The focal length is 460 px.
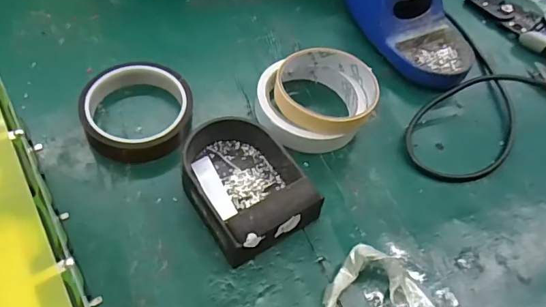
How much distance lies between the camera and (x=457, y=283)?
33.9cm

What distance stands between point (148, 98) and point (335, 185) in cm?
18.1

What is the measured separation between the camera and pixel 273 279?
12.60 inches

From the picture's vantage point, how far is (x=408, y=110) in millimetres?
430

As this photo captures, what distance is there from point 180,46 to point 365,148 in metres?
0.201

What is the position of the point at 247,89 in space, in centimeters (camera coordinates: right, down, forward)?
(-2.4, -5.9, 41.7)

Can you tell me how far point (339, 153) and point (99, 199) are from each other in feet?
0.648

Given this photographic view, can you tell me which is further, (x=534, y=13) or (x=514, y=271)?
(x=534, y=13)

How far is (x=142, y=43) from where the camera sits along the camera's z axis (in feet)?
1.423

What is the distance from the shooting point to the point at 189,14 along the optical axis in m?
0.463

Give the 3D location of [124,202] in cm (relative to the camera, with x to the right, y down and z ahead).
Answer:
(-11.2, 3.7, 33.6)

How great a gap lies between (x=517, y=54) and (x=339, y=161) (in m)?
0.245

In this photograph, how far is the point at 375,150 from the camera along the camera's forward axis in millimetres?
400

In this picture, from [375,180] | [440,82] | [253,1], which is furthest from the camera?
[253,1]

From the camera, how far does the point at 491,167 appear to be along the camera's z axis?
40.0cm

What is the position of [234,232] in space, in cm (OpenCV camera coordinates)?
(-2.5, 5.2, 29.9)

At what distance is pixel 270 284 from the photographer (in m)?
0.318

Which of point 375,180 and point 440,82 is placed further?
point 440,82

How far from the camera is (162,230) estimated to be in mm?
327

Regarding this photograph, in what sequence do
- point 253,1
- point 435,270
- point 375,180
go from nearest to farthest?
point 435,270 < point 375,180 < point 253,1

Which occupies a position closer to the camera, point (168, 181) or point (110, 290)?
point (110, 290)

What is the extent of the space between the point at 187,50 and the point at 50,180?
7.08 inches

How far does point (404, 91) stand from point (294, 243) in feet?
0.635
